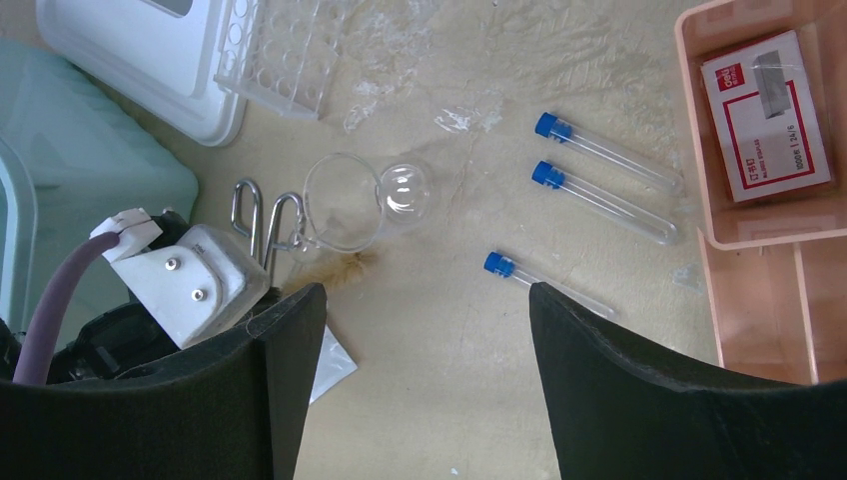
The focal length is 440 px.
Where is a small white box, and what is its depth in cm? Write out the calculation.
Position in the image: (757, 80)
Edges: (747, 46), (783, 191)
Apparent size = √((783 - 747)² + (191 - 46)²) = 149 px
Real size ≈ 6.8 cm
Distance from the camera = focal length · real size / apparent size = 440 · 6.8 / 149 = 20.1 cm
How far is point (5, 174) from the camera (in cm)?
25.7
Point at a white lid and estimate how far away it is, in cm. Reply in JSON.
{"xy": [142, 45], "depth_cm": 37.9}
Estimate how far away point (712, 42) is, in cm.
19.0
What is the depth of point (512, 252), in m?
0.281
